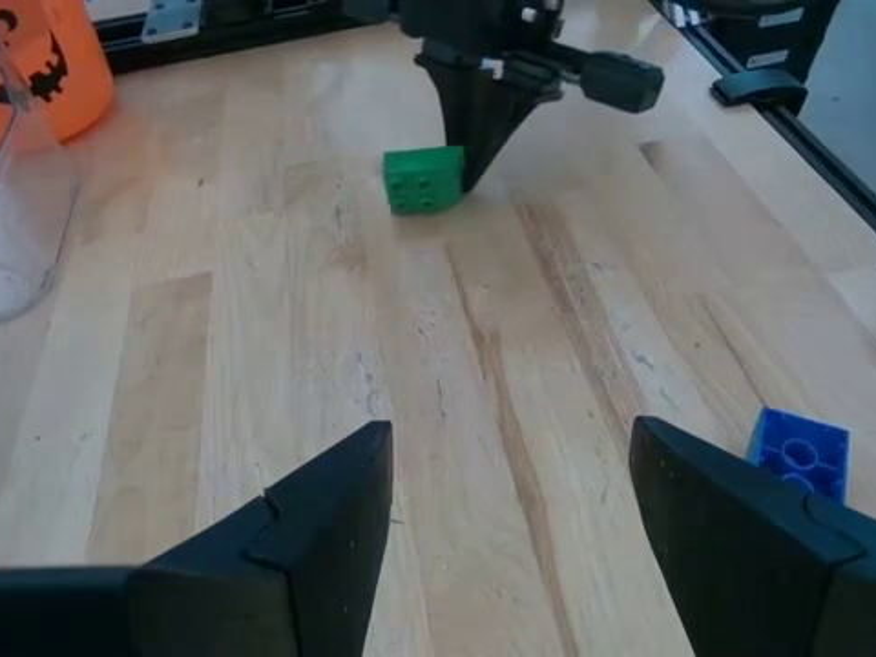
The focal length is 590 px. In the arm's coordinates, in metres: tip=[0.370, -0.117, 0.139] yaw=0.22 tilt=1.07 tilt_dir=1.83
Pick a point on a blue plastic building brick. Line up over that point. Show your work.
Blue plastic building brick: at (800, 448)
Where the gripper would land: (510, 643)
Gap right in the picture ≈ 0.117 m
Gap up in the picture ≈ 0.061 m
Picture right, in the arm's axes = (cos(yaw), sin(yaw)) = (cos(0.22), sin(0.22)) = (0.976, 0.218)
Picture up, in the arm's axes = (-sin(yaw), cos(yaw)) = (-0.218, 0.976)
Move = gap right × picture right + gap up × picture up = 0.117 × (0.976, 0.218) + 0.061 × (-0.218, 0.976) = (0.101, 0.085) m
New position = tip + move = (0.370, -0.117) + (0.101, 0.085) = (0.471, -0.032) m
Distance to move = √(0.101² + 0.085²) = 0.132 m
Lined up before moving (within 0.02 m)? 0.132 ≥ 0.02, so no
